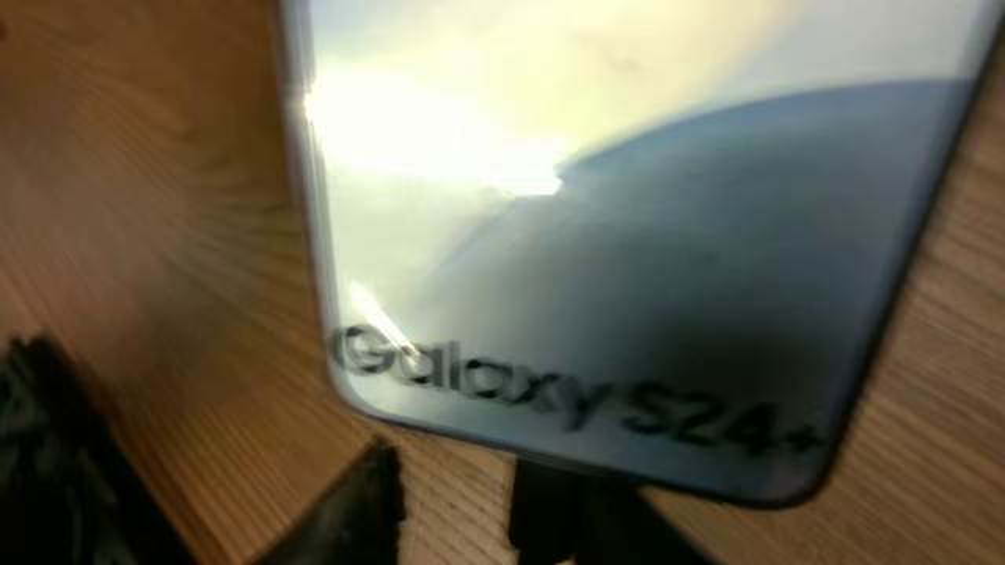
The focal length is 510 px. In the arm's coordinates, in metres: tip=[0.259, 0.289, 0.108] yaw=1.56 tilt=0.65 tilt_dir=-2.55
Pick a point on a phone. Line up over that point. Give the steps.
Phone: pixel (619, 181)
Going straight down, the gripper lands at: (615, 395)
Offset right in the image ≈ 0.030 m
Offset up in the image ≈ 0.042 m
Image right, in the arm's axes = (cos(yaw), sin(yaw)) = (cos(1.56), sin(1.56)) = (0.011, 1.000)
Image up, in the arm's axes = (-sin(yaw), cos(yaw)) = (-1.000, 0.011)
Move = offset right × image right + offset up × image up = 0.030 × (0.011, 1.000) + 0.042 × (-1.000, 0.011) = (-0.042, 0.030) m
Target = tip + move = (0.259, 0.289) + (-0.042, 0.030) = (0.217, 0.319) m
Distance to move = √((-0.042)² + 0.030²) = 0.052 m
Lined up before moving (within 0.02 m)? 0.052 ≥ 0.02, so no
